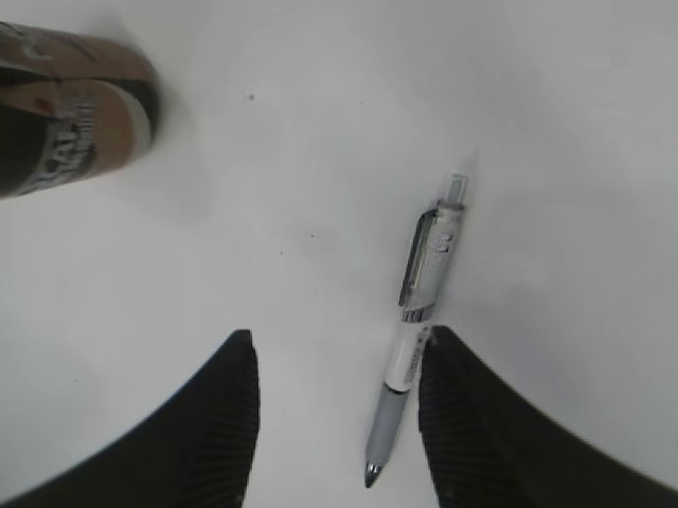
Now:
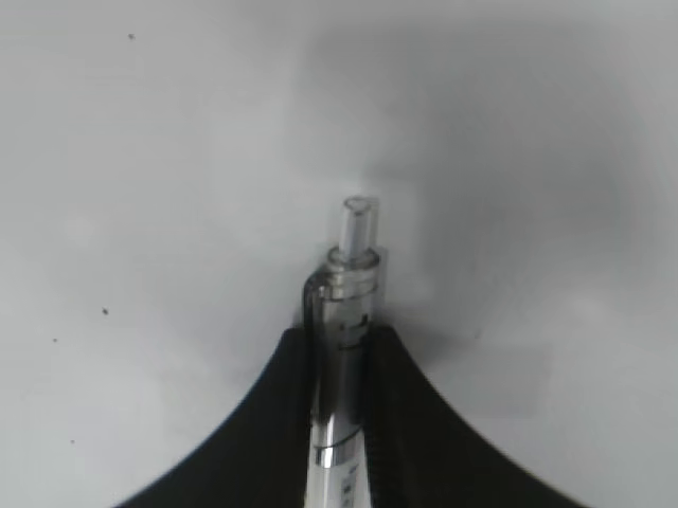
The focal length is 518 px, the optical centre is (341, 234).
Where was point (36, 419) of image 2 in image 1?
[256, 303]
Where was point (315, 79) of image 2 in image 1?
[433, 116]
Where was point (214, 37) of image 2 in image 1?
[388, 97]
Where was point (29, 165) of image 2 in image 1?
[290, 155]
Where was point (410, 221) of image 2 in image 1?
[475, 188]
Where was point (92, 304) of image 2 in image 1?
[304, 231]
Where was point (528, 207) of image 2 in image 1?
[536, 182]
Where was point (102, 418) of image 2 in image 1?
[294, 303]
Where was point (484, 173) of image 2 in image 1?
[514, 163]
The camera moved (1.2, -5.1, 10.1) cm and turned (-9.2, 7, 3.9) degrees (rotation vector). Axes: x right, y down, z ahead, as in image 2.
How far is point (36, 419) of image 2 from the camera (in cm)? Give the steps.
In image 1: (256, 303)
Lens distortion: small
Without the rotation = (256, 303) rotated by (9.2, -7, -3.9) degrees = (193, 228)
Shift in y = 228 - 419 = -191 px
Pixels from centre = 228 - 234 = -6 px
Depth = (focal length * move down - pixels from centre * move ahead) / shift = (518 * (-5.1) - (-6) * 10.1) / (-191) = (-2641.8 - (-60.6)) / (-191) = -2581.2 / (-191) = 13.5 cm
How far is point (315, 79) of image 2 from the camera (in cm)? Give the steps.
In image 1: (433, 116)
Lens distortion: small
Without the rotation = (433, 116) rotated by (9.2, -7, -3.9) degrees = (360, 22)
Shift in y = 22 - 79 = -57 px
Pixels from centre = 22 - 234 = -212 px
Depth = (focal length * move down - pixels from centre * move ahead) / shift = (518 * (-5.1) - (-212) * 10.1) / (-57) = (-2641.8 - (-2141.2)) / (-57) = -500.6 / (-57) = 8.8 cm
